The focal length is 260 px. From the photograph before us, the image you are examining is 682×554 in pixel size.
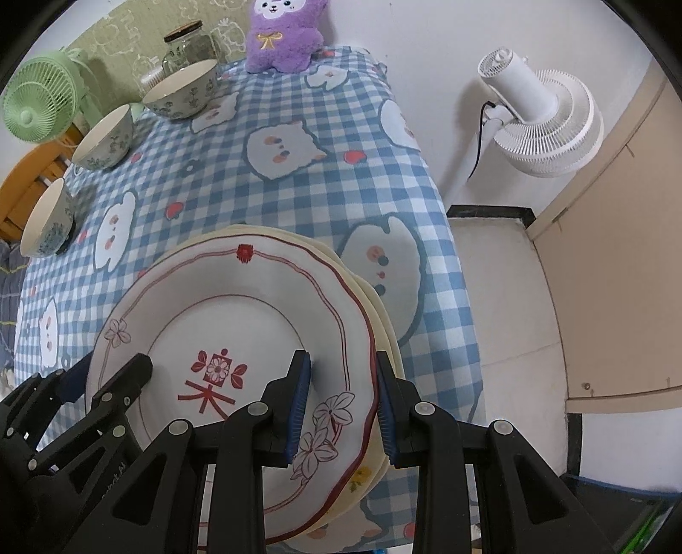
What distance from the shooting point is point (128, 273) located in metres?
0.205

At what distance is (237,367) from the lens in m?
0.135

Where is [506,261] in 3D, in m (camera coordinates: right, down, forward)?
(0.739, -0.136, 0.989)

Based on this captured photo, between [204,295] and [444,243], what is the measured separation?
0.612 feet

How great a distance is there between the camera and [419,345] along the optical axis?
0.180 metres

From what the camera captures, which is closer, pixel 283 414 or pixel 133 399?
pixel 283 414

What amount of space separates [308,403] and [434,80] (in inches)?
26.88

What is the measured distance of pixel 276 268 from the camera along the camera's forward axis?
145mm

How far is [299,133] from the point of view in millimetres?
255

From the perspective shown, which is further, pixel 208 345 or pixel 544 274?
pixel 544 274

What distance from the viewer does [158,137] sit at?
27.8cm

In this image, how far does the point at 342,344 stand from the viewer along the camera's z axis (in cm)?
11.8

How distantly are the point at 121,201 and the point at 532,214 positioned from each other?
1.445 metres

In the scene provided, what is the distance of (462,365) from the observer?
0.173m

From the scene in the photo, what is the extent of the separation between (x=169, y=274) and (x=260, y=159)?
0.163 metres

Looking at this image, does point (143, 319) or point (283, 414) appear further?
point (143, 319)

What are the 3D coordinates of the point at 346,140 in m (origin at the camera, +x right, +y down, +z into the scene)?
(0.008, -0.162, 0.247)
